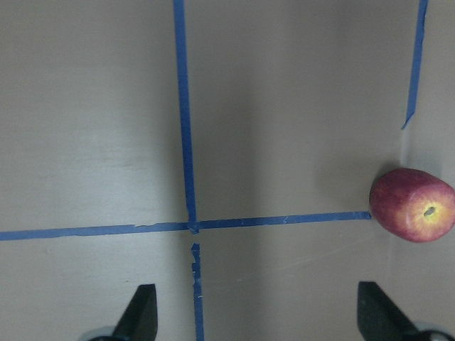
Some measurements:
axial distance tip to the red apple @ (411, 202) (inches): 6.3
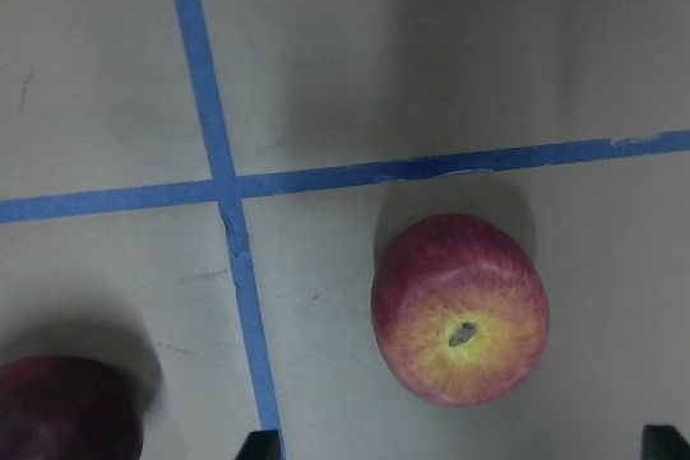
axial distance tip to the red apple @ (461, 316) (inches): 2.6
